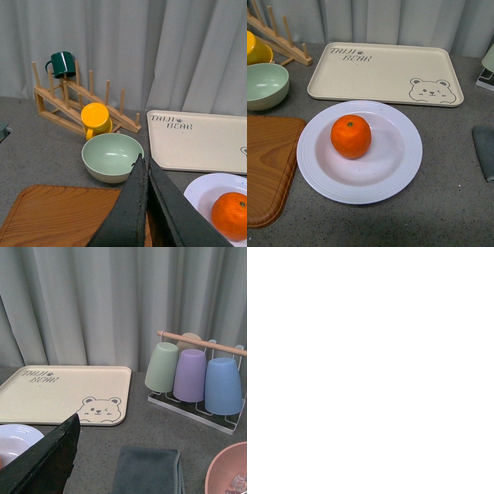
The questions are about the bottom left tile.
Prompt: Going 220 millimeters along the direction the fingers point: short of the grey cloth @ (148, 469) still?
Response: No.

